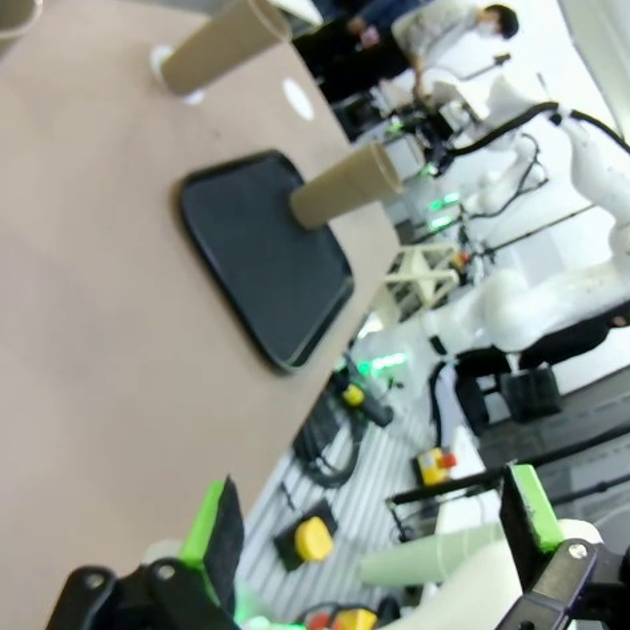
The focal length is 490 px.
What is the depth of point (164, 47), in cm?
58.2
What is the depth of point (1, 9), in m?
0.192
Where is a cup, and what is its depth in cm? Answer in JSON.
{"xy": [364, 177], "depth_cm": 67.1}
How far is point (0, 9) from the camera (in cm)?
19.2
